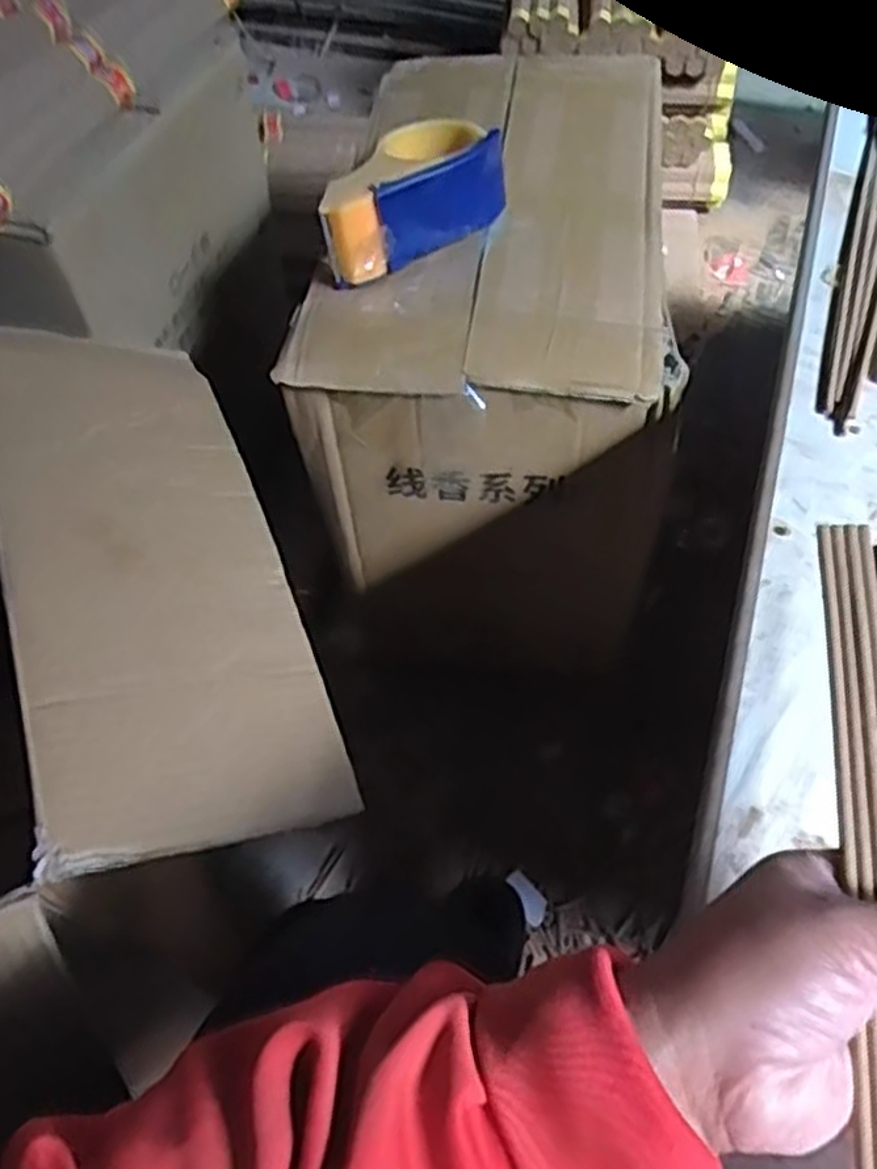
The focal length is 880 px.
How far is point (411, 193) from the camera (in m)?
0.613
